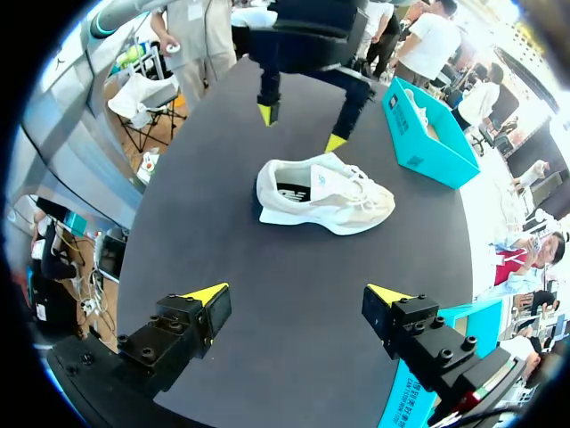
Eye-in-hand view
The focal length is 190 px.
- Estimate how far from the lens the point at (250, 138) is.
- 43.0cm
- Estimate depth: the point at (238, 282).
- 31.3cm
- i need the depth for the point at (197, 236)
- 32.7cm
